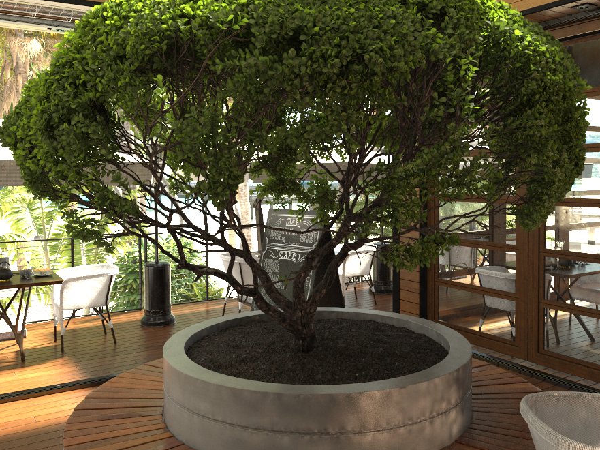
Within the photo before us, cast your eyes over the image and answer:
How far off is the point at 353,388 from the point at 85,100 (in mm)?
1538

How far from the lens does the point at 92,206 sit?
234cm

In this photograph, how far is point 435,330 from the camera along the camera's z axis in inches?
136

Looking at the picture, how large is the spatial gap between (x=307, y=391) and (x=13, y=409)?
122 inches

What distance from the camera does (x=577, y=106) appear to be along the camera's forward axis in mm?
2339

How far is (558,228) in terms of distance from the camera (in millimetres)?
5180

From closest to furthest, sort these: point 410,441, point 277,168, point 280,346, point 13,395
point 410,441, point 280,346, point 277,168, point 13,395

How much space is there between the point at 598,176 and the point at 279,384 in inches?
139

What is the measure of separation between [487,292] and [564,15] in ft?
8.56

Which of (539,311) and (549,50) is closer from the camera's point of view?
(549,50)

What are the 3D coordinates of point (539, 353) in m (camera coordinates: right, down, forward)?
(2.13, 1.14, 5.41)

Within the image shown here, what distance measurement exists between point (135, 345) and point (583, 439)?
15.3 ft

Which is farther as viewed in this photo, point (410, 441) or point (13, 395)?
point (13, 395)

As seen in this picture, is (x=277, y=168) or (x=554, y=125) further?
(x=277, y=168)

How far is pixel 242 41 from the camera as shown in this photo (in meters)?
1.95

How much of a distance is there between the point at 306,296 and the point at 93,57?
385 cm

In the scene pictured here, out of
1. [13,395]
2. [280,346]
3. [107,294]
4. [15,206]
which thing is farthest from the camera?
[15,206]

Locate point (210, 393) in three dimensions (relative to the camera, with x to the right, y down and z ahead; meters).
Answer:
(-0.39, 0.73, 2.64)

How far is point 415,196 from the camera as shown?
2.06 m

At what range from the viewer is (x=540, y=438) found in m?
2.37

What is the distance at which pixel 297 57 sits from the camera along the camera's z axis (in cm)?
180

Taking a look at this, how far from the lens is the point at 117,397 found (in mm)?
3367

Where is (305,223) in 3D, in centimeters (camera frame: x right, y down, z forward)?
(5, -2, 584)
